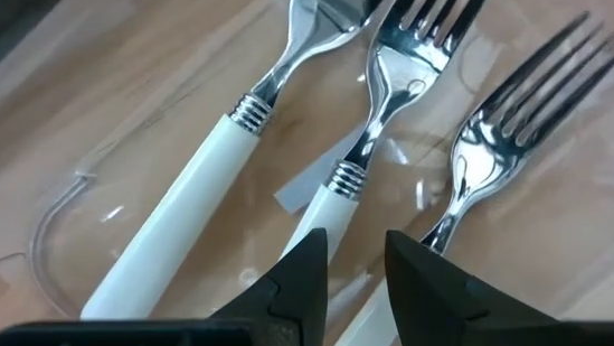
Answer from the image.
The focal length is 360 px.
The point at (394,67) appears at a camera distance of 4.3 in.
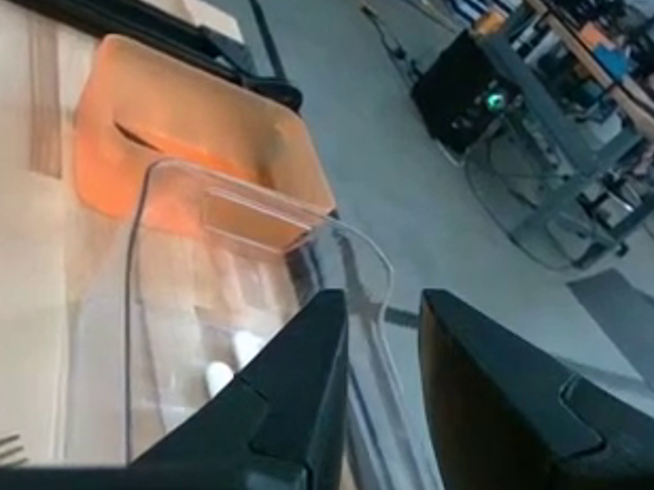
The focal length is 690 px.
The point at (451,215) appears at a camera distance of 121.7 in.
